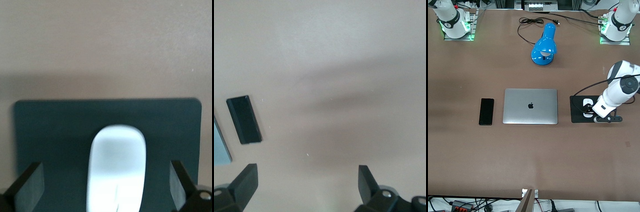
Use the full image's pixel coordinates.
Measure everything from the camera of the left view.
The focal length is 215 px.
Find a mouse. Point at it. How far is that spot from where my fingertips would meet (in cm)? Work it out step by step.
Where the fingertips would meet: pixel (107, 165), depth ~ 16.4 cm
Mouse: pixel (116, 168), depth ~ 23.9 cm
Ahead = object depth - fingertip depth = 23.9 - 16.4 = 7.5 cm
Right of the fingertips ~ 0.4 cm
Down from the fingertips ~ 3.1 cm
Total distance = sqrt(ahead**2 + right**2 + down**2) = sqrt(7.5**2 + 0.4**2 + 3.1**2) = 8.1 cm
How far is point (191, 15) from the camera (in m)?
0.227
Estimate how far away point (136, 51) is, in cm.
22.8
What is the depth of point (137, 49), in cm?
22.8
